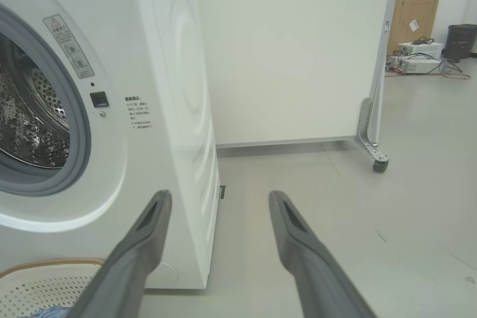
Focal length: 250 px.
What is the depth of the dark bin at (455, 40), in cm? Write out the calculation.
True size ≈ 22.6 cm
Edges: (446, 39), (472, 44)
Apparent size = √((472 − 446)² + (44 − 39)²) = 26 px
Depth = focal length × true size / apparent size = 250 × 22.6 / 26 = 217.3 cm
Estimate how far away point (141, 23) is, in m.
0.287
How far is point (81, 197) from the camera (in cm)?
46.5
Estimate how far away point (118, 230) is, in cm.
48.1
